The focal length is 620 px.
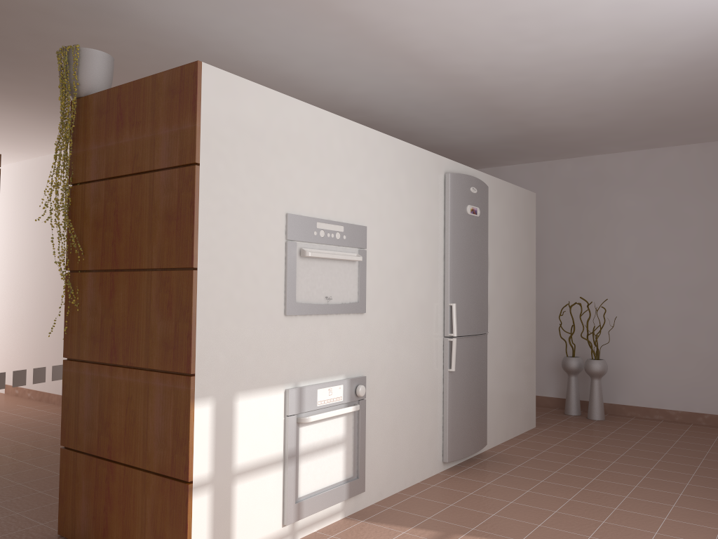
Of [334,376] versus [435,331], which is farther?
[435,331]

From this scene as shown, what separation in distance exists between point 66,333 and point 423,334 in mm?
1959

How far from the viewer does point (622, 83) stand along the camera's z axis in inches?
159

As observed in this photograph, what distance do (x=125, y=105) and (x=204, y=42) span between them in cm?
99

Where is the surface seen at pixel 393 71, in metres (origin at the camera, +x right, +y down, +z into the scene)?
(0.21, -1.23, 3.87)

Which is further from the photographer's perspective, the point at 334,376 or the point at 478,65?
the point at 478,65

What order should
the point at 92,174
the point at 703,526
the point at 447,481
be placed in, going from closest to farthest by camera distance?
1. the point at 92,174
2. the point at 703,526
3. the point at 447,481

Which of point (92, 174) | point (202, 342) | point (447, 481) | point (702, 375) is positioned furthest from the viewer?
point (702, 375)

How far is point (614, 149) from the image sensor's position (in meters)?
5.83

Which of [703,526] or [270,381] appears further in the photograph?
[703,526]

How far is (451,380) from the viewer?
395 centimetres

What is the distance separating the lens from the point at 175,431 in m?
2.37

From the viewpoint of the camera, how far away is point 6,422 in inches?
206

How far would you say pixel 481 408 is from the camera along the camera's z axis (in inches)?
168

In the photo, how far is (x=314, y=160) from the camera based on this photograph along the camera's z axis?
2942mm

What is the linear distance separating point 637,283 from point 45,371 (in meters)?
5.82

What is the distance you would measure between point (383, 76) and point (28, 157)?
442cm

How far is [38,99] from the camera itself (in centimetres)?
452

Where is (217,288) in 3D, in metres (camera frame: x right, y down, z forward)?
(-0.56, 0.07, 2.44)

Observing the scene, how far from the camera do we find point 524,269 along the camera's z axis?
16.8 feet

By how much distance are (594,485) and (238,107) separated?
2927 millimetres

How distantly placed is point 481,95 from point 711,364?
3.23 m

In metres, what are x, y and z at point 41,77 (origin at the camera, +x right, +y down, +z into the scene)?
(-2.07, -1.25, 4.05)
